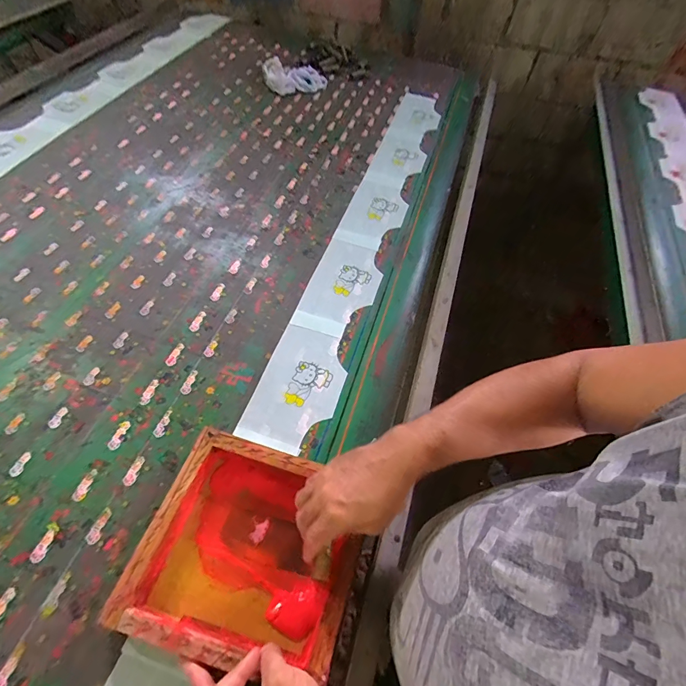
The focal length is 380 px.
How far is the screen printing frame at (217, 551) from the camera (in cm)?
48.2
